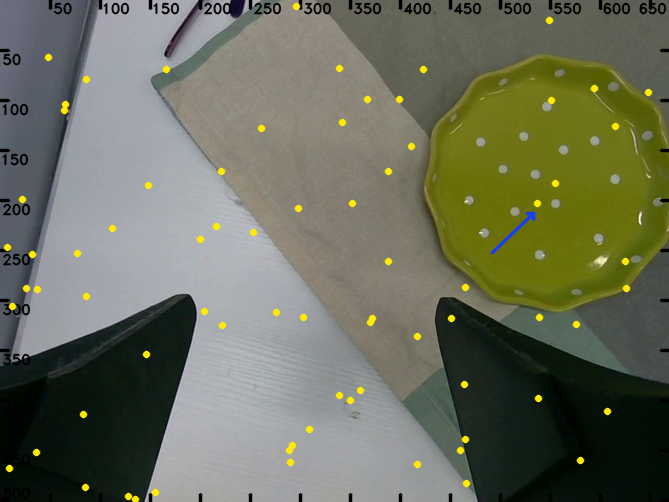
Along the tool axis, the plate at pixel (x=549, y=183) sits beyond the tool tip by 0.171 metres.
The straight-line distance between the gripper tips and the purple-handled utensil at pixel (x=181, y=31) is 0.303 metres.
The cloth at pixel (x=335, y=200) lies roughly 0.193 metres from the fingertips.
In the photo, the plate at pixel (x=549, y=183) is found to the right of the gripper.
